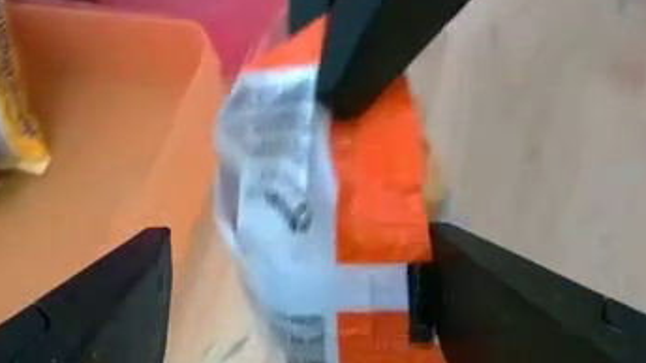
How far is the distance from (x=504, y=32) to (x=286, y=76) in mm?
262

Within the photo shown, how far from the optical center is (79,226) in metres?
0.339

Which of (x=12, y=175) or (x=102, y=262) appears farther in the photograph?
(x=12, y=175)

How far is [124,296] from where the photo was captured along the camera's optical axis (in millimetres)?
76

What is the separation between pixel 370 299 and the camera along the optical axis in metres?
0.100

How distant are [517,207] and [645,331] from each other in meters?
0.233

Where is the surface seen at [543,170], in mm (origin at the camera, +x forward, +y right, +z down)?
(303, 102, -6)

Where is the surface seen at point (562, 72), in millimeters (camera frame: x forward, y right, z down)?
(320, 118, -55)

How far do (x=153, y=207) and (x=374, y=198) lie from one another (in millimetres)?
193

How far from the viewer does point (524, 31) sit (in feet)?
1.093

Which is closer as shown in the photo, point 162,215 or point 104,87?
point 162,215

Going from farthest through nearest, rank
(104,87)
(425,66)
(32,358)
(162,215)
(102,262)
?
(104,87)
(425,66)
(162,215)
(102,262)
(32,358)

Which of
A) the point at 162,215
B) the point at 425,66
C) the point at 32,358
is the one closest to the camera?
the point at 32,358

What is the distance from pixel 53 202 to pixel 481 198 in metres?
0.240

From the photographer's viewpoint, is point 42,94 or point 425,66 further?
point 42,94

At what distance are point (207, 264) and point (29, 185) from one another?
0.134m

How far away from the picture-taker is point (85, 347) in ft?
0.207

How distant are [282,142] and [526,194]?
8.80 inches

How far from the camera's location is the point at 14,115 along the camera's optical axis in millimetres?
338

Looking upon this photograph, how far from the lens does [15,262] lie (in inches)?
13.29

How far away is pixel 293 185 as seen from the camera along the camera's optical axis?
0.323 feet

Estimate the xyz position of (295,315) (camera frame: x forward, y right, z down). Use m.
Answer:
(0.101, -0.005, 0.021)

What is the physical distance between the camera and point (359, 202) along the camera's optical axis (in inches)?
3.90
